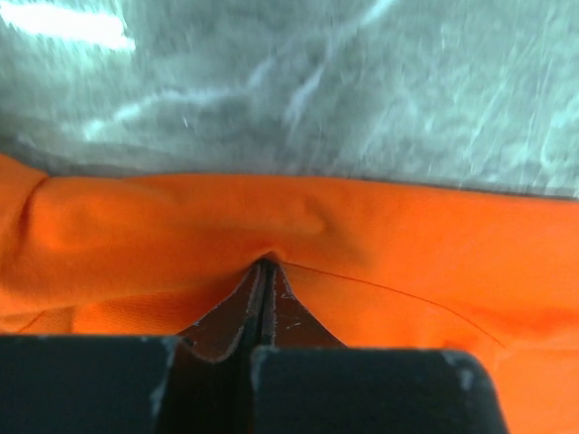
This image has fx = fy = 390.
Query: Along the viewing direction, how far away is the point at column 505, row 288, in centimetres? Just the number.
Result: 17.8
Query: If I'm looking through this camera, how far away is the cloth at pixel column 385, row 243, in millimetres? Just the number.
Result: 152
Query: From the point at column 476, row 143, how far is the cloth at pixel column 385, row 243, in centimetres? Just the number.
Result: 5.3
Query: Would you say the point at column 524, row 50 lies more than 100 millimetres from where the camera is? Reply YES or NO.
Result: YES
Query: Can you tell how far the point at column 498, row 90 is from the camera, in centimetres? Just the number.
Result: 14.6
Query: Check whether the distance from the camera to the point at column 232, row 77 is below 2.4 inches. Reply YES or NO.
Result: NO
